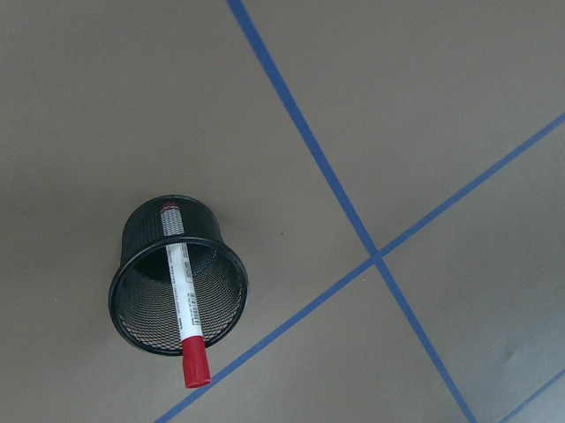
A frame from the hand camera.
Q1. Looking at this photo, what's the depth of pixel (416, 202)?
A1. about 0.430 meters

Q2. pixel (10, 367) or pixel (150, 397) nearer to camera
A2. pixel (10, 367)

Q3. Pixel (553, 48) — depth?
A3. about 0.412 meters

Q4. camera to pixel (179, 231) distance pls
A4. about 0.272 meters

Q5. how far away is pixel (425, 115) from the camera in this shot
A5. about 0.395 meters

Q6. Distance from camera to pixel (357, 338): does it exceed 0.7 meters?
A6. no

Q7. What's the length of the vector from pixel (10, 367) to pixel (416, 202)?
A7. about 0.413 meters

